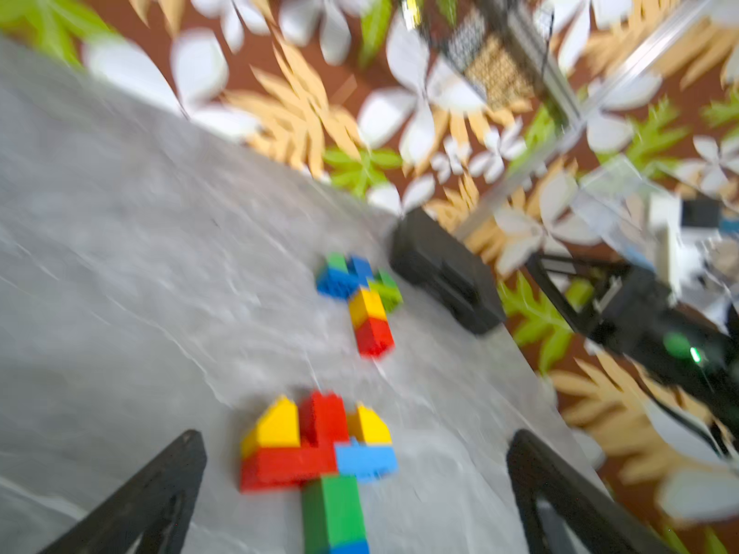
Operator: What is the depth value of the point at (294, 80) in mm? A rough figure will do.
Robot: 491 mm.
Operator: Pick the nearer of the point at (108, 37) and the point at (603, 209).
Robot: The point at (108, 37).
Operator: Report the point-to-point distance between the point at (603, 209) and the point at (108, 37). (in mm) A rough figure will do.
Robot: 802 mm.
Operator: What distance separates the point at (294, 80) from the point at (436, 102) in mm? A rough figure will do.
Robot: 277 mm.
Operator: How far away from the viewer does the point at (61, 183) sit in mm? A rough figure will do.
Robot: 261 mm.
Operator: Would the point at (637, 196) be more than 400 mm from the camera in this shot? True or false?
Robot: True.
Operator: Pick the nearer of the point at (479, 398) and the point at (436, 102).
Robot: The point at (479, 398).
